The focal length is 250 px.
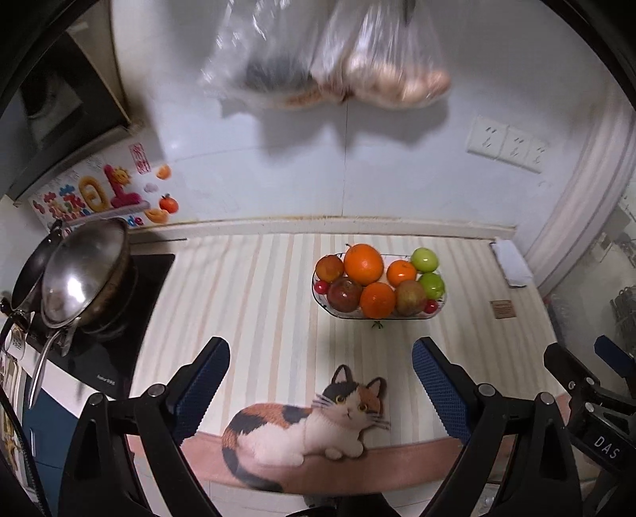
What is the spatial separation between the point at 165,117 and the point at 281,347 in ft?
1.667

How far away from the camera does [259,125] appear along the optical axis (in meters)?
0.387

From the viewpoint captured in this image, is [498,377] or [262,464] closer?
[262,464]

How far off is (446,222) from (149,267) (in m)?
0.788

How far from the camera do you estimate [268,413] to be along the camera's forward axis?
344 mm

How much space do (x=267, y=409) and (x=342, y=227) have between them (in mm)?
429

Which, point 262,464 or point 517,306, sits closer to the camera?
point 262,464

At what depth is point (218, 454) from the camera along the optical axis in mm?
289

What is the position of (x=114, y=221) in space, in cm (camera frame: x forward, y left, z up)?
(41.3, 48.4, 11.4)

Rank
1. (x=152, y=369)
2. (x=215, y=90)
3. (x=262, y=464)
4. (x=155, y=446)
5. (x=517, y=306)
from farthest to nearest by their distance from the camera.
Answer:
(x=517, y=306)
(x=152, y=369)
(x=262, y=464)
(x=215, y=90)
(x=155, y=446)

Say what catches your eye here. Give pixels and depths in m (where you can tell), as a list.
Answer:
- glass fruit bowl (439, 308)
- steel lid (83, 271)
- folded cloth (510, 265): 0.501 m
- small fruit stem (377, 324): 0.443 m
- cat-shaped mat (301, 430): 0.326 m

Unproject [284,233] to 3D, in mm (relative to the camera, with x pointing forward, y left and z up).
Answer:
(597, 90, 91)

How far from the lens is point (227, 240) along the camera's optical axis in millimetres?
587

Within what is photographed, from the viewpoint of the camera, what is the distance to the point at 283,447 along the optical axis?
1.006 feet

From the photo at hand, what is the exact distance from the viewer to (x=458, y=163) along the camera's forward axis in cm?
43.4

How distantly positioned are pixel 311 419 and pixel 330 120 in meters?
0.514

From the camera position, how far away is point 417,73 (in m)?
0.245

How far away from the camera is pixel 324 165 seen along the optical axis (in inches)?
18.22
